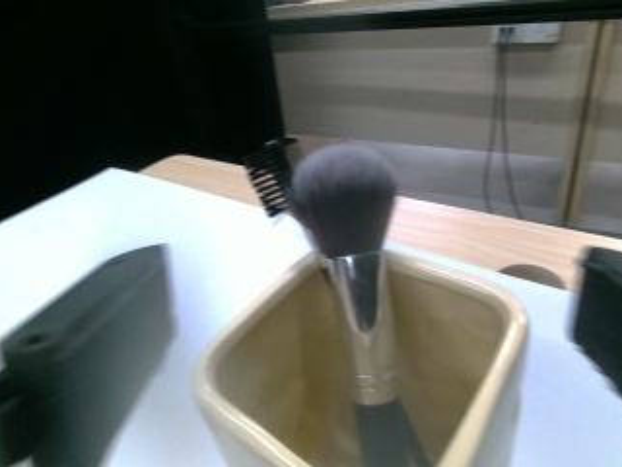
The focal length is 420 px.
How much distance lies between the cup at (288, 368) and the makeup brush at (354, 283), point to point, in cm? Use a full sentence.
The Euclidean distance from the cup at (288, 368) to the makeup brush at (354, 283) measures 4.8 cm.
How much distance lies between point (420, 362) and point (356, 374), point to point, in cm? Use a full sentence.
The Euclidean distance from point (420, 362) to point (356, 374) measures 4.0 cm.
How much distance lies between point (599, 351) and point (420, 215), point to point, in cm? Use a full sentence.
The Euclidean distance from point (599, 351) to point (420, 215) measures 32.9 cm.
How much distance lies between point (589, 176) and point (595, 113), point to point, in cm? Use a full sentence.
The Euclidean distance from point (589, 176) to point (595, 113) measures 20.0 cm.
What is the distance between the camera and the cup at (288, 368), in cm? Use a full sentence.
From the lens, the cup at (288, 368) is about 16.2 cm away.
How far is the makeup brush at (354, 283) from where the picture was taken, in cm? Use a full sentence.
The makeup brush at (354, 283) is at a depth of 14.0 cm.
